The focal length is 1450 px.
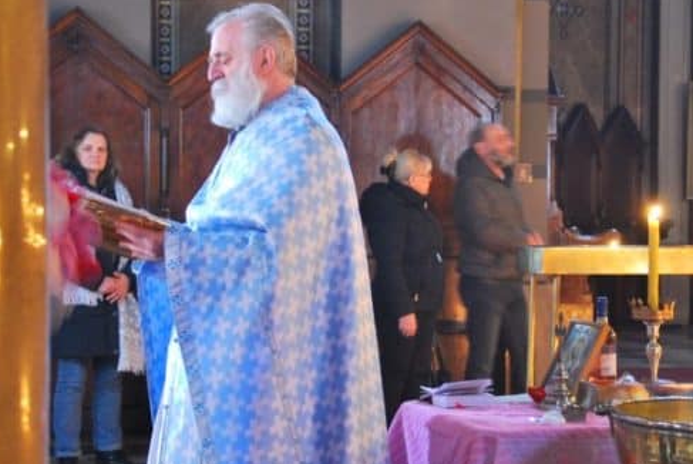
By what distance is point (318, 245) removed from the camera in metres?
3.28

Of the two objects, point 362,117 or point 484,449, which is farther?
point 362,117

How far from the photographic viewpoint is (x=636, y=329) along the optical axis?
14.7 m

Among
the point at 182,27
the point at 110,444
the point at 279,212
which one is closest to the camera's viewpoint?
the point at 279,212

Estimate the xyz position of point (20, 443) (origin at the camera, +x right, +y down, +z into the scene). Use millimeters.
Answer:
(-285, 185, 1275)

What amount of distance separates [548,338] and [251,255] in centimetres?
525

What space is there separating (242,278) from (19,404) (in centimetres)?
194

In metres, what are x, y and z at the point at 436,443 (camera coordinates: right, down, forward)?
(0.23, 0.54, 3.73)

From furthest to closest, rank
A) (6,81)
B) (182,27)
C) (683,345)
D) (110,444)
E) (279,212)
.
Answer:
(683,345) → (182,27) → (110,444) → (279,212) → (6,81)

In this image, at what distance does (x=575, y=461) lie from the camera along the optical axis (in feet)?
11.8

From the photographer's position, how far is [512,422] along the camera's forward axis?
3.68m

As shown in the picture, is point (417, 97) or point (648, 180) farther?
point (648, 180)

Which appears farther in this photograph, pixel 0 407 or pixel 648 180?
pixel 648 180

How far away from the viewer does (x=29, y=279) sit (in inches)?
50.1

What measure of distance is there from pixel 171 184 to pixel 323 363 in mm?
4591

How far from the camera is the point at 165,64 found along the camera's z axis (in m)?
7.94

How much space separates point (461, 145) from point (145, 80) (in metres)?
1.81

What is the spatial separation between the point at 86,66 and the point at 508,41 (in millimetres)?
2417

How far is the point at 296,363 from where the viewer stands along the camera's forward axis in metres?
3.25

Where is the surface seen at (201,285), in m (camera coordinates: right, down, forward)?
(-0.32, 0.12, 3.18)

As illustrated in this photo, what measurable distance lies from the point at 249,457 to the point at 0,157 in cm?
205

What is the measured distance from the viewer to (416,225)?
708cm

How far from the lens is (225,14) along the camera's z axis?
349 centimetres
